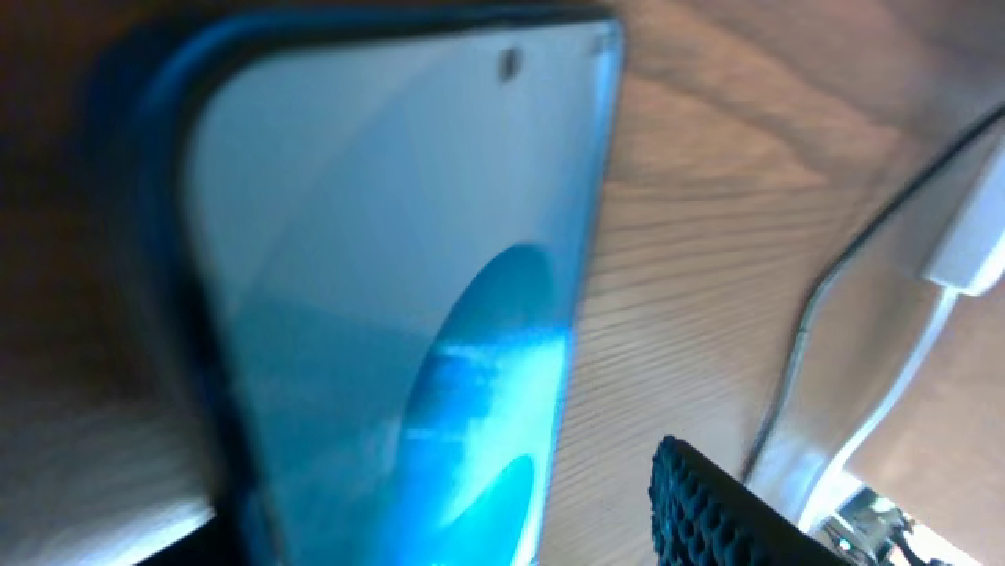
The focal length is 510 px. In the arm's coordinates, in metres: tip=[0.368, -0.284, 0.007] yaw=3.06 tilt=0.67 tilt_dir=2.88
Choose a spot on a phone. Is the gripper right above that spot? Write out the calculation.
Phone: at (361, 156)
Going straight down, the gripper lands at: (476, 436)
Error right in the picture ≈ -0.014 m
Error up in the picture ≈ 0.059 m
Picture right, in the arm's axes = (cos(yaw), sin(yaw)) = (cos(3.06), sin(3.06)) = (-0.997, 0.082)
Picture up, in the arm's axes = (-sin(yaw), cos(yaw)) = (-0.082, -0.997)
Move = error right × picture right + error up × picture up = -0.014 × (-0.997, 0.082) + 0.059 × (-0.082, -0.997) = (0.009, -0.060) m
New position = tip + move = (0.368, -0.284) + (0.009, -0.060) = (0.377, -0.344) m
Distance to move = √(0.009² + (-0.060)²) = 0.061 m
Lined up (within 0.02 m)? 0.061 ≥ 0.02, so no
